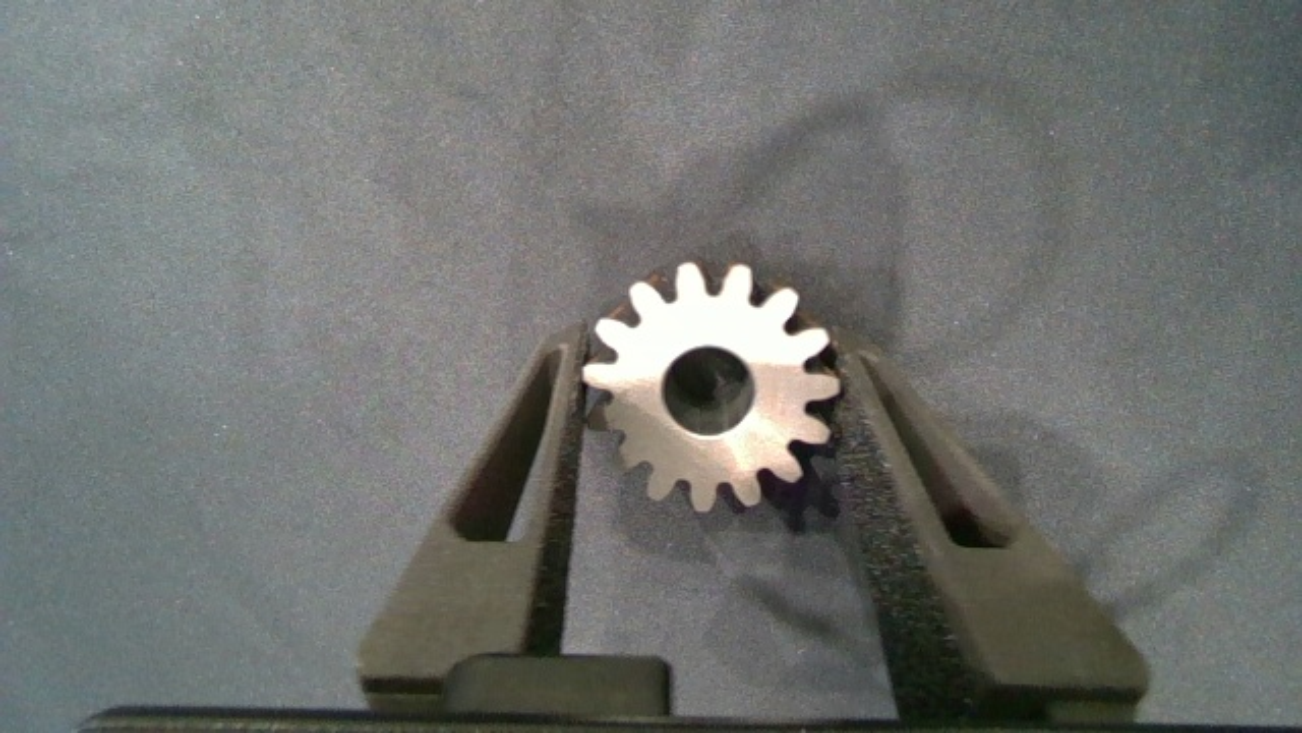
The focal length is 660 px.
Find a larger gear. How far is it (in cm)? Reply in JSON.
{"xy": [713, 387], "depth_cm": 12.8}
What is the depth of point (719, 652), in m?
0.144
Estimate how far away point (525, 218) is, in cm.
12.7
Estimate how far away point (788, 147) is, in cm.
12.1
